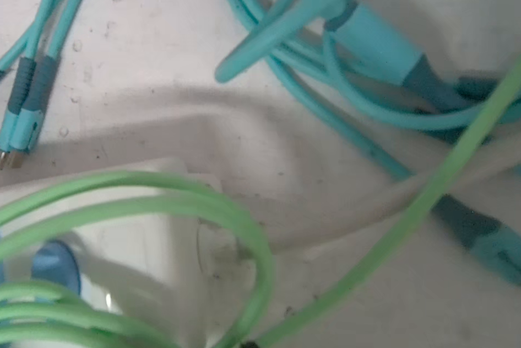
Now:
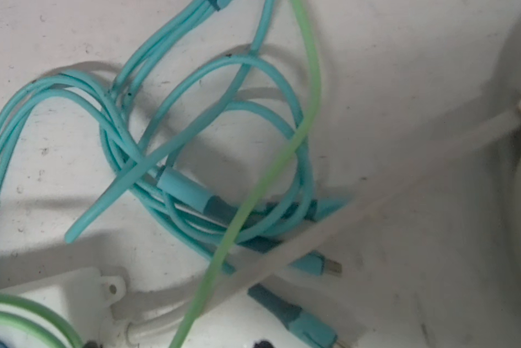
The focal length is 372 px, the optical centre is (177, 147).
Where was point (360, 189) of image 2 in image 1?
out of view
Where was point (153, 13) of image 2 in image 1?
out of view
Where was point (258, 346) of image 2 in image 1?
on the gripper
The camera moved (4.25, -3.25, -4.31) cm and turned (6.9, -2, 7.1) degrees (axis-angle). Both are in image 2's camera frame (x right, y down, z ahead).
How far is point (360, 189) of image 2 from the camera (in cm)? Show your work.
Match in image 1: out of view, so can't triangulate
Estimated depth ≈ 13.7 cm
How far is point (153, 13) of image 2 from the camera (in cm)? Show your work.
Match in image 1: out of view, so can't triangulate
Estimated depth ≈ 16.8 cm
